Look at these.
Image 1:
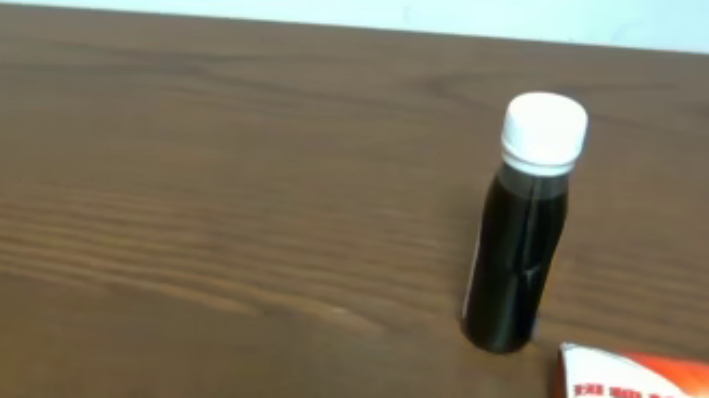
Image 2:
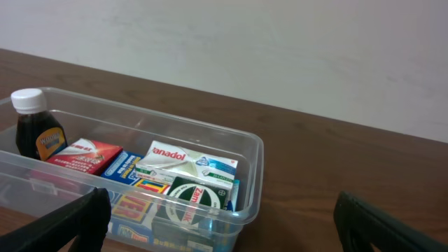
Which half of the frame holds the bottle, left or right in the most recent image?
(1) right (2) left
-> 2
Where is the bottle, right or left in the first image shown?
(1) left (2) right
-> 2
